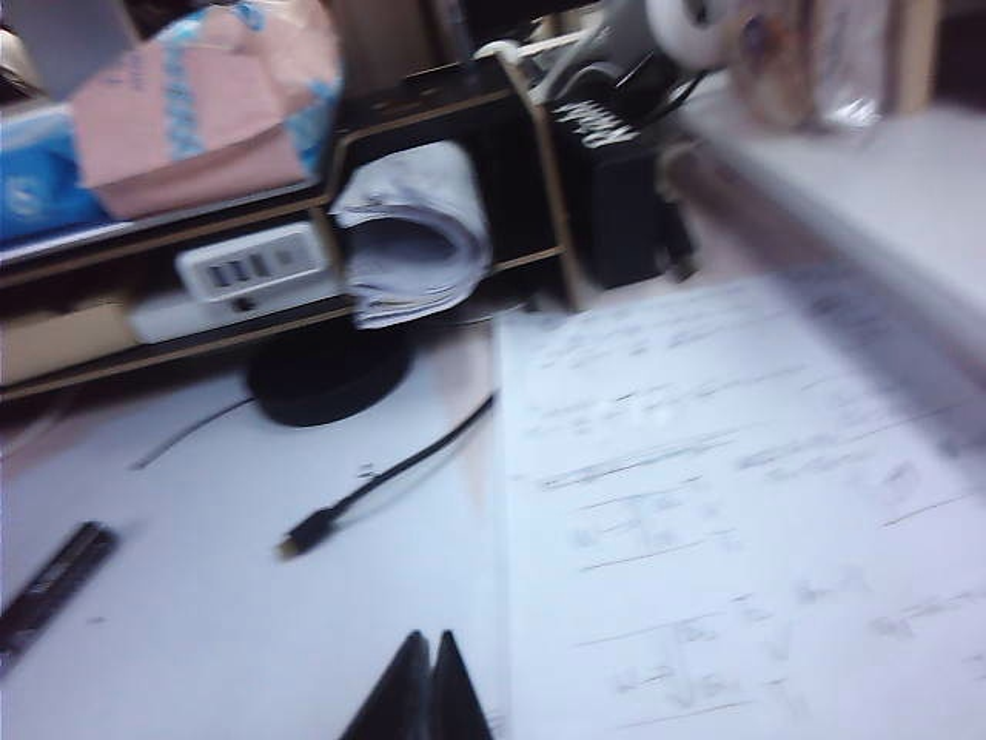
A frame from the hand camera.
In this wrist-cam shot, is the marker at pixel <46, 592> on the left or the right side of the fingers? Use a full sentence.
To reach the marker at pixel <46, 592>, the hand has to go left.
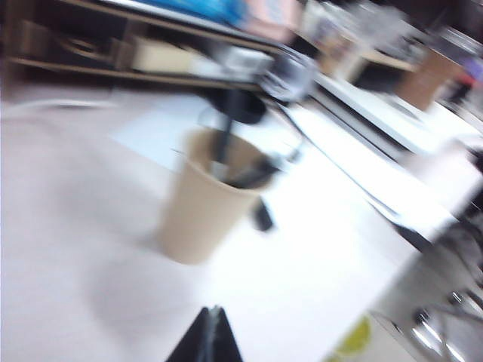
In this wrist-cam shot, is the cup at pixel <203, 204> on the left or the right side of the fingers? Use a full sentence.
To reach the cup at pixel <203, 204>, the hand has to go left.
